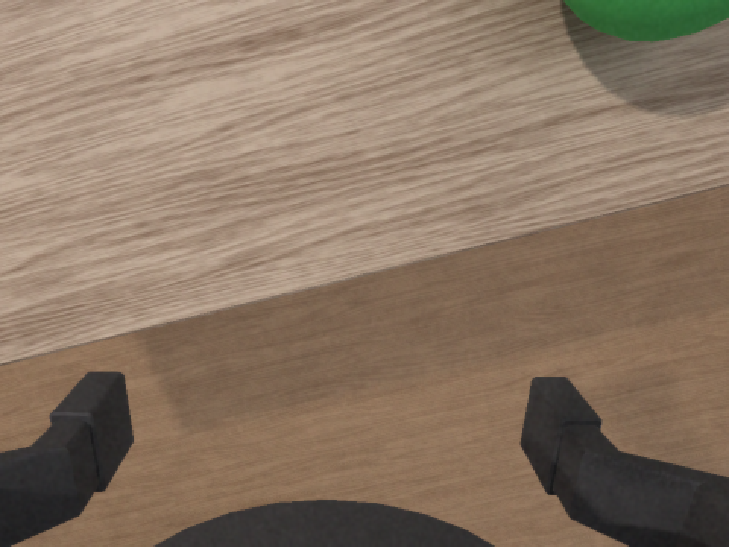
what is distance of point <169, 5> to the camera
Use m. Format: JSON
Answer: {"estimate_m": 0.167}
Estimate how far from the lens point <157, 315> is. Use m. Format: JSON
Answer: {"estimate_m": 0.209}
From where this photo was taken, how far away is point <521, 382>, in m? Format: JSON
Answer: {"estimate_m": 1.300}
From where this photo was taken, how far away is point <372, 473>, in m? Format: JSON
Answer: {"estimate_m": 1.381}
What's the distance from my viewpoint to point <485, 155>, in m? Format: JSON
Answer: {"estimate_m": 0.194}
